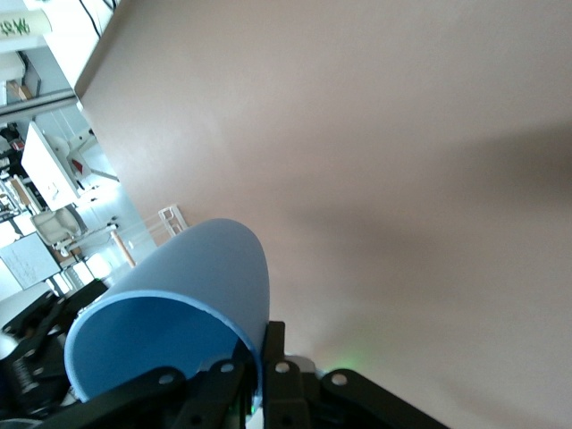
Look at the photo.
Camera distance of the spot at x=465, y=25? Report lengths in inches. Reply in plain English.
The spot at x=465, y=25 is at a depth of 12.2 in.
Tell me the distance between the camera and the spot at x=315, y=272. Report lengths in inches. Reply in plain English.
The camera sees the spot at x=315, y=272 at a depth of 26.2 in.
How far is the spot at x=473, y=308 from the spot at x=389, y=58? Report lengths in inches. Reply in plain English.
The spot at x=473, y=308 and the spot at x=389, y=58 are 13.1 in apart.
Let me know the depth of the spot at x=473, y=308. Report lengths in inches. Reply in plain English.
The range from the camera to the spot at x=473, y=308 is 17.8 in.
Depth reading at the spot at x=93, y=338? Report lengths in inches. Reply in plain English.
In camera coordinates, the spot at x=93, y=338 has a depth of 5.5 in.
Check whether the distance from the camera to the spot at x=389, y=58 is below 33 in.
yep
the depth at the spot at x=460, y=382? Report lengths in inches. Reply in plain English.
The spot at x=460, y=382 sits 21.0 in from the camera.
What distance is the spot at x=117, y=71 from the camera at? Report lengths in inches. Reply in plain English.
Along the camera's viewing axis, the spot at x=117, y=71 is 33.5 in out.
